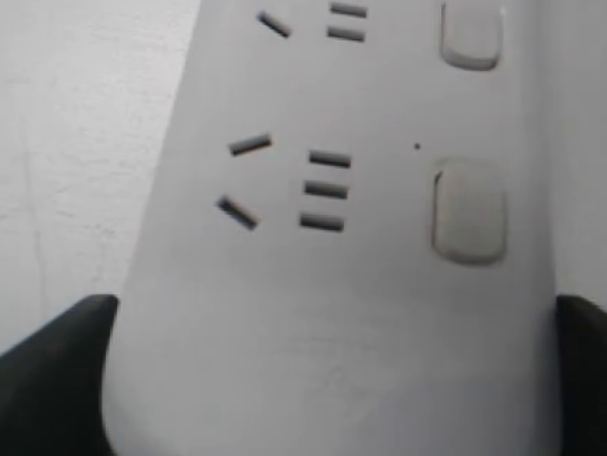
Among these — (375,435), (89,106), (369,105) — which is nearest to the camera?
(375,435)

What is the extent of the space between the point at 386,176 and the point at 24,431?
6.7 centimetres

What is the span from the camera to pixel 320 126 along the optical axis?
122 millimetres

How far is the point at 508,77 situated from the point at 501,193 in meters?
0.03

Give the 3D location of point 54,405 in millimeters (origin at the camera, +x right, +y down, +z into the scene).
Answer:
(-34, 24, 97)

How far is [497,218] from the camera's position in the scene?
0.12 meters

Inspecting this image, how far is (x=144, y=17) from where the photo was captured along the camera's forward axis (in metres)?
0.17

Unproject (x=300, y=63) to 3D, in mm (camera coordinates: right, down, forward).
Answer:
(-1, -31, 128)

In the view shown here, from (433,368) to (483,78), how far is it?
0.192 feet

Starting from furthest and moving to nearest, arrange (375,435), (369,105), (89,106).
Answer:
(89,106) > (369,105) > (375,435)

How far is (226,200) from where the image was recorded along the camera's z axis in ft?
0.38

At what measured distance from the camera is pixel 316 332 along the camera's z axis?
0.11 m

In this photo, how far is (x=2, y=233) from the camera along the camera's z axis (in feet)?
0.47

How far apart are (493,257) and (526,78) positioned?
1.65 inches

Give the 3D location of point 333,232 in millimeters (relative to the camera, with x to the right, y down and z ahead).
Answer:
(5, 1, 113)

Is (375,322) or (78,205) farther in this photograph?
(78,205)

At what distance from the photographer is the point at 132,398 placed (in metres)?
0.10

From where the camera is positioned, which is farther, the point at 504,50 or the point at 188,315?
the point at 504,50

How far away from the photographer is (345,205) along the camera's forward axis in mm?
115

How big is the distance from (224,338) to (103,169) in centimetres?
6.2

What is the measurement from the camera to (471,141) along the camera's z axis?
12.4cm

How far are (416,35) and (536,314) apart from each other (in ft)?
0.19

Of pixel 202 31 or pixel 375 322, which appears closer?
pixel 375 322
